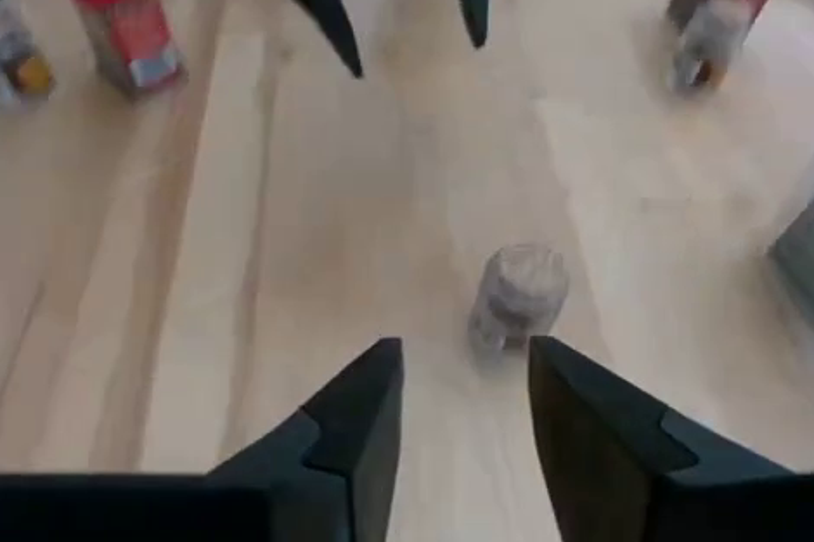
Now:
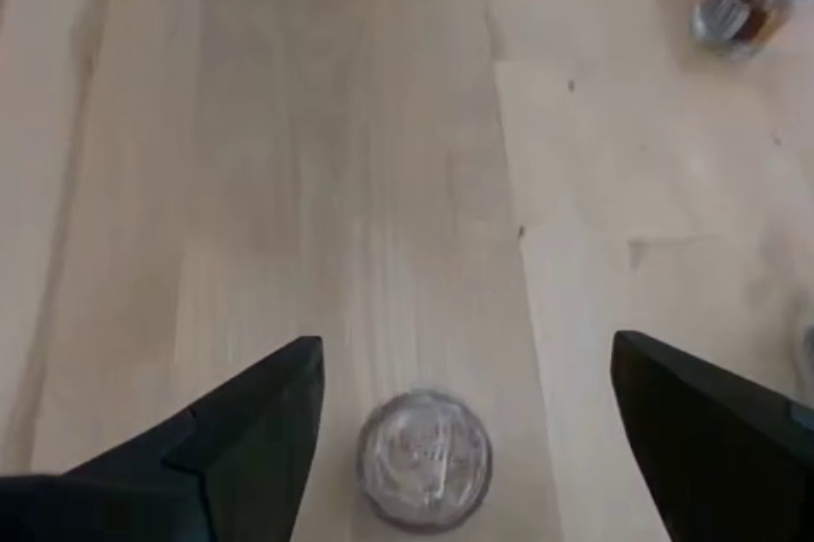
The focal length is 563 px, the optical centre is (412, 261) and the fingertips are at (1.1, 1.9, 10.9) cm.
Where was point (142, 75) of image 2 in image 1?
[306, 112]
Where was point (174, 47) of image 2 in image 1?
[324, 96]
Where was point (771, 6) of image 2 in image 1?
[714, 59]
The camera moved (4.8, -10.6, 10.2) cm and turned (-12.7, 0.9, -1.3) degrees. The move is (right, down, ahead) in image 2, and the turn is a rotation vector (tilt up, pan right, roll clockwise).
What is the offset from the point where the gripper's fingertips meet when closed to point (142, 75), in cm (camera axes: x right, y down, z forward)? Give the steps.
Match in image 1: (306, 112)
Lens distortion: small
Corrected for the turn = (306, 112) rotated by (12.7, -0.9, 1.3) degrees = (292, -36)
Shift in x = 292 - 142 = 150 px
Pixels from centre = 292 - 412 = -120 px
Depth = (focal length * move right - pixels from centre * move ahead) / shift = (563 * 4.8 - (-120) * 10.2) / 150 = (2702.4 - (-1224)) / 150 = 3926.4 / 150 = 26.2 cm
Right of the camera = (x - centre x) * depth / focal length = (142 - 412) * 26.2 / 563 = -12.6 cm
Down from the camera = (y - centre y) * depth / focal length = (75 - 261) * 26.2 / 563 = -8.7 cm
Offset = (right, down, depth) - fingertips = (-12.6, -8.7, 26.2) - (1.1, 1.9, 10.9) = (-13.7, -10.6, 15.3) cm
Between the fingers? no
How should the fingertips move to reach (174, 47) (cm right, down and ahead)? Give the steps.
Match in image 1: (324, 96)
Lens distortion: small
Corrected for the turn = (324, 96) rotated by (12.7, -0.9, 1.3) degrees = (311, -55)
Shift in x = 311 - 174 = 137 px
Pixels from centre = 311 - 412 = -101 px
Depth = (focal length * move right - pixels from centre * move ahead) / shift = (563 * 4.8 - (-101) * 10.2) / 137 = (2702.4 - (-1030.2)) / 137 = 3732.6 / 137 = 27.2 cm
Right of the camera = (x - centre x) * depth / focal length = (174 - 412) * 27.2 / 563 = -11.5 cm
Down from the camera = (y - centre y) * depth / focal length = (47 - 261) * 27.2 / 563 = -10.3 cm
Offset = (right, down, depth) - fingertips = (-11.5, -10.3, 27.2) - (1.1, 1.9, 10.9) = (-12.6, -12.2, 16.3) cm
Between the fingers? no
